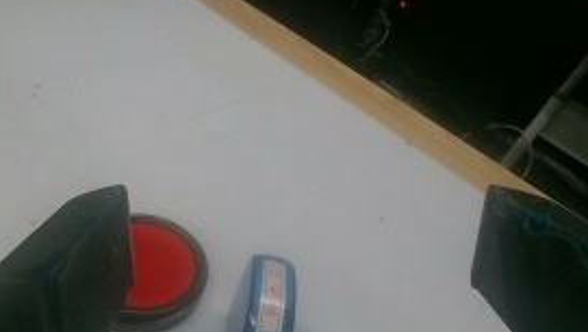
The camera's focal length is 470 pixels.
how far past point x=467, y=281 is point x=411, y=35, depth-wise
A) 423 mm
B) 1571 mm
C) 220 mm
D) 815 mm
B
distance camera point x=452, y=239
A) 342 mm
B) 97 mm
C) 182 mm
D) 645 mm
A
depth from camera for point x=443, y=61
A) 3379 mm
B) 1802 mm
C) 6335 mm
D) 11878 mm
B
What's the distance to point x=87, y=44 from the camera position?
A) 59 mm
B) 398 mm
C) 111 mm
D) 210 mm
B
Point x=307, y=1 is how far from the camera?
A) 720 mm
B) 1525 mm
B
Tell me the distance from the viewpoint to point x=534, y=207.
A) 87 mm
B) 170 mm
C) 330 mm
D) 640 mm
A
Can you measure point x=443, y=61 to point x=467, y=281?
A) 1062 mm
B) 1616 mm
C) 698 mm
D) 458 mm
B
